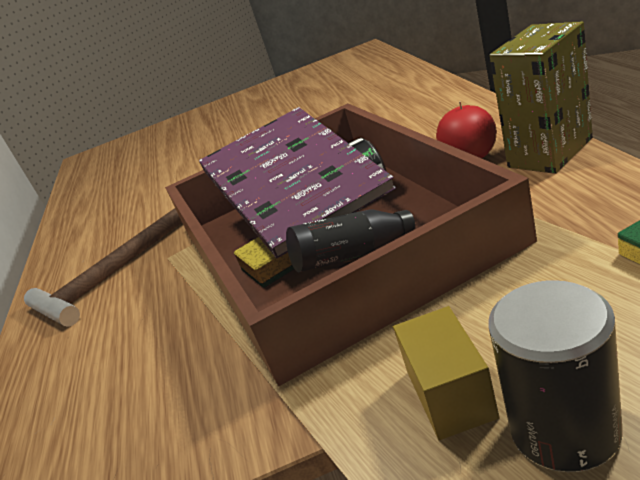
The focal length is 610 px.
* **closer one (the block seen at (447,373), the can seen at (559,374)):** the can
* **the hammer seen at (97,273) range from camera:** 82.7 cm
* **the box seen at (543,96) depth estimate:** 67.6 cm
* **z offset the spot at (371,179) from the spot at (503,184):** 9.1 cm
